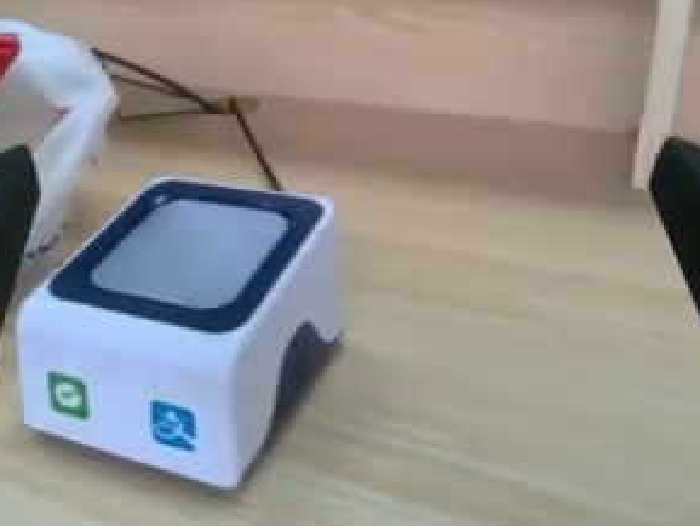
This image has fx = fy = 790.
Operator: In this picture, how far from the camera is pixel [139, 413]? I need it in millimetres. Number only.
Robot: 273
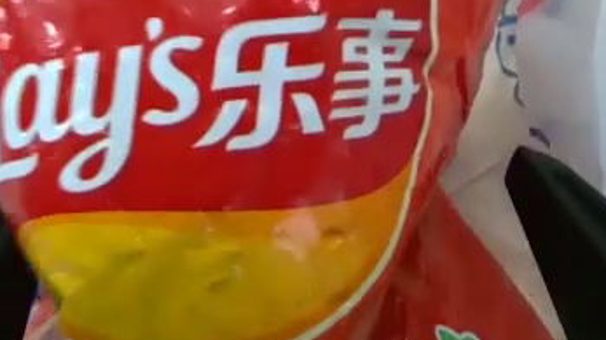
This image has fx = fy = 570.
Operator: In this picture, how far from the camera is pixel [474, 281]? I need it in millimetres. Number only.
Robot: 130
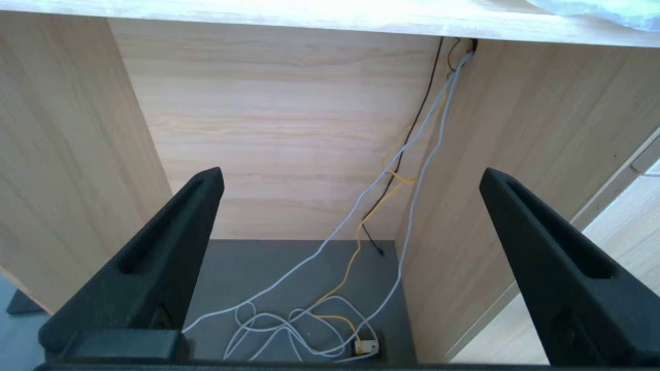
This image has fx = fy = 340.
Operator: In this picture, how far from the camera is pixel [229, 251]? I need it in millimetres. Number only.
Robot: 1158
